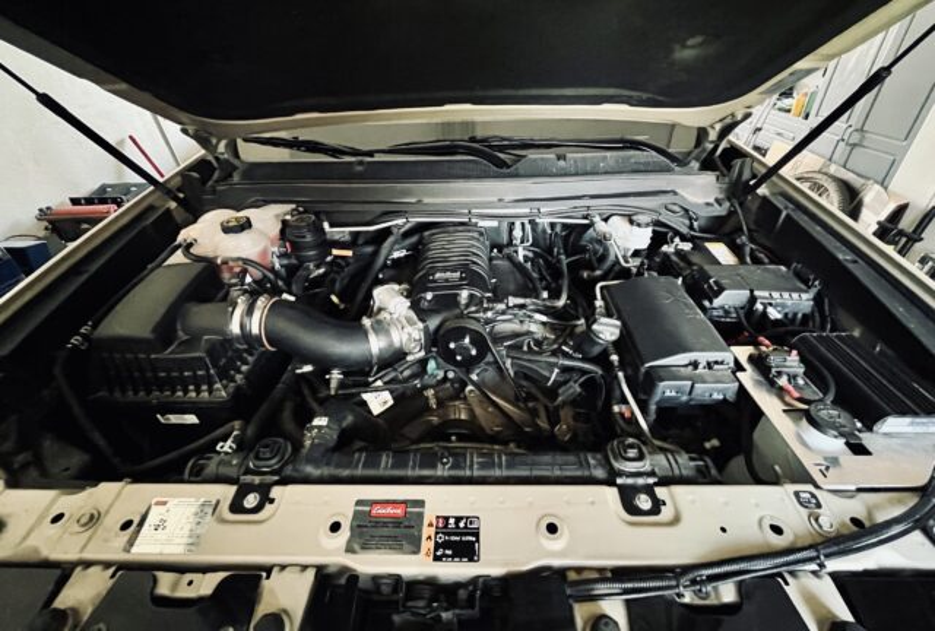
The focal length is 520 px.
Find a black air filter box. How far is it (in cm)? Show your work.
Pixel: (170, 358)
Edges: (101, 324), (254, 398)
Size in the image = sqrt((254 - 101)**2 + (398 - 324)**2) = 170 px
Real size ~ 30.2 cm
Distance from the camera = focal length * real size / size in the image = 520 * 30.2 / 170 = 92.4 cm
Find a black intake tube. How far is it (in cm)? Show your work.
Pixel: (295, 332)
Edges: (181, 311), (403, 352)
Size in the image = sqrt((403 - 181)**2 + (352 - 311)**2) = 226 px
Real size ~ 38.4 cm
Distance from the camera = focal length * real size / size in the image = 520 * 38.4 / 226 = 88.4 cm
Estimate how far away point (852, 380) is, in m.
0.844
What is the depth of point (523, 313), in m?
1.065
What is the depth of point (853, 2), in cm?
85.9
